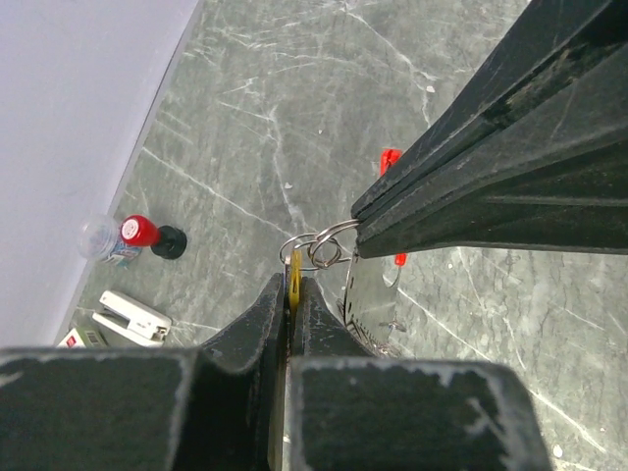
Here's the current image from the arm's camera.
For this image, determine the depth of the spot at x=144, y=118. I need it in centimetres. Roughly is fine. Approx. 59 cm.
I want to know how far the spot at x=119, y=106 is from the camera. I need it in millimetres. Approx. 551 mm.
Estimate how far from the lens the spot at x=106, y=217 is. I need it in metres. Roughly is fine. Approx. 0.48 m.
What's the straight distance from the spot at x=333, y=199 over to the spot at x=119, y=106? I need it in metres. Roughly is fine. Approx. 0.36 m.
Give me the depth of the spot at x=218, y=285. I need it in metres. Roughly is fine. Approx. 0.45 m.
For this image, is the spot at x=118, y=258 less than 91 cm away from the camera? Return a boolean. True
